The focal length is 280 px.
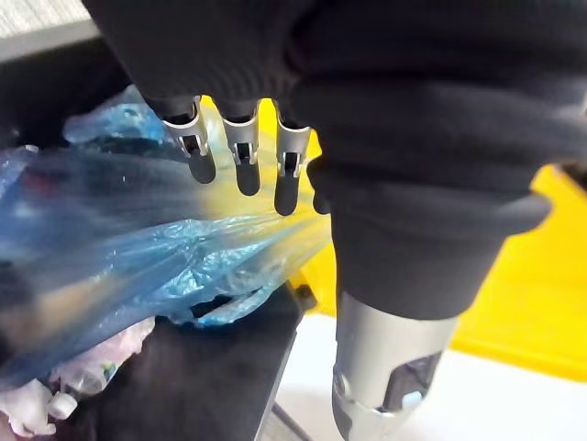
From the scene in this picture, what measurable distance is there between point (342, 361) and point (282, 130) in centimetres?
9.7

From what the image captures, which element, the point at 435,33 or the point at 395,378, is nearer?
the point at 435,33

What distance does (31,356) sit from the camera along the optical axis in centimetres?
17.3

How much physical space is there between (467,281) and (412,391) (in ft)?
0.15

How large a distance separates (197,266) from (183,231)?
2.5cm

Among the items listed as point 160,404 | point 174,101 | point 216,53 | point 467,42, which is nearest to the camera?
point 467,42

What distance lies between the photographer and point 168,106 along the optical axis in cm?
10.8

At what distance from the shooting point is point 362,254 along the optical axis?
0.07 metres

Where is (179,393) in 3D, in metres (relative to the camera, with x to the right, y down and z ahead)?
(-0.141, 0.190, 0.320)

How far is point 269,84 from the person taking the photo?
0.07 metres

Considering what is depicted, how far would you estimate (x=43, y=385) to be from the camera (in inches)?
12.55

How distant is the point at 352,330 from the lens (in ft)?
0.27

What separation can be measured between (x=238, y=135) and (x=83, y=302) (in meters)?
0.11

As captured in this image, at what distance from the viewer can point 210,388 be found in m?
0.31

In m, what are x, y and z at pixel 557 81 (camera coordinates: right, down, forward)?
(0.044, -0.025, 0.048)

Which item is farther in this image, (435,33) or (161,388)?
(161,388)

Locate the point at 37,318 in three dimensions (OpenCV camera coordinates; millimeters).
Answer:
(-154, 53, 161)

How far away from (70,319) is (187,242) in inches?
2.68

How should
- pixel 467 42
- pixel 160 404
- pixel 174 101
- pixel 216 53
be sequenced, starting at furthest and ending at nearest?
pixel 160 404 > pixel 174 101 > pixel 216 53 > pixel 467 42

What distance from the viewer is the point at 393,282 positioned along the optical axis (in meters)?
0.07

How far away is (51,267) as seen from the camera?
14.9 centimetres

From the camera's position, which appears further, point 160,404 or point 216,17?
point 160,404

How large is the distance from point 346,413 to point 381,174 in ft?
0.28
